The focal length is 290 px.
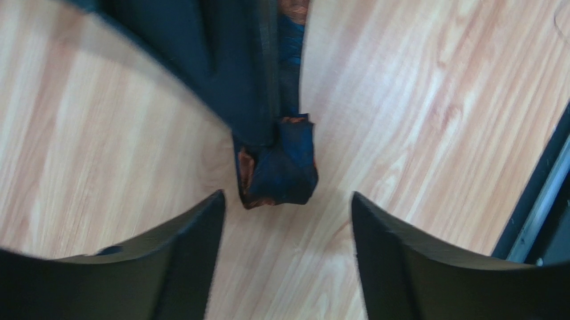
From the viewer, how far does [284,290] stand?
6.71 inches

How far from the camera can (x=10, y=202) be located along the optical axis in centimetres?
16.4

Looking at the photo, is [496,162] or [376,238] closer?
[376,238]

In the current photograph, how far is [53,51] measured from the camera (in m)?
0.154

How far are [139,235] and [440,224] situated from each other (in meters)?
0.155

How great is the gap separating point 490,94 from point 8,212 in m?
0.279

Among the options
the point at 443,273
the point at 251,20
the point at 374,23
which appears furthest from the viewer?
the point at 374,23

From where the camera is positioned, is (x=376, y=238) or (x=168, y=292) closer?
(x=168, y=292)

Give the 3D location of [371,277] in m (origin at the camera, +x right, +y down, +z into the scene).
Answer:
(0.032, 0.044, 0.110)

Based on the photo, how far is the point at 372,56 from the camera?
155 millimetres

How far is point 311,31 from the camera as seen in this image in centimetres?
15.3

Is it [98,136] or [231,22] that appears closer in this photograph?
[231,22]

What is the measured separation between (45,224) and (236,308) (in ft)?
0.396

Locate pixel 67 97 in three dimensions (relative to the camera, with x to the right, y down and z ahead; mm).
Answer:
(-122, -36, 157)

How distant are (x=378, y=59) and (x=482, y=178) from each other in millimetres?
90

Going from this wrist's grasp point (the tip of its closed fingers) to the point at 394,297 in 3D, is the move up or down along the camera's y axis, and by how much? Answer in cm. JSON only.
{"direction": "down", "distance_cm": 2.1}

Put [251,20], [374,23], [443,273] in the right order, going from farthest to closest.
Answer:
1. [374,23]
2. [251,20]
3. [443,273]

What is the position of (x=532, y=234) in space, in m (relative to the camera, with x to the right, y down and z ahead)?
(0.142, 0.041, 0.167)

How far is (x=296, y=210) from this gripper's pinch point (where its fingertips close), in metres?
0.018

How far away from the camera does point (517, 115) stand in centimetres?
15.8

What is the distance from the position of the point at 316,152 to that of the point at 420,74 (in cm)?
7.0

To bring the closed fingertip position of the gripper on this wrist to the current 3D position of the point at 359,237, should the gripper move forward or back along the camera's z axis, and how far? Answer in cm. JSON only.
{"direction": "back", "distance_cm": 2.0}

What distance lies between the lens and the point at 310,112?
158mm

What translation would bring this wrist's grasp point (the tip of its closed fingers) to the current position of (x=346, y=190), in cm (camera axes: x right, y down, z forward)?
(3.3, -0.3, 1.4)

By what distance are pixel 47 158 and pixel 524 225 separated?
275 millimetres

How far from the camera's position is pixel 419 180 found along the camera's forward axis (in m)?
0.163

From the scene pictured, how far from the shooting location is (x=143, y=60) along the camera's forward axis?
154mm
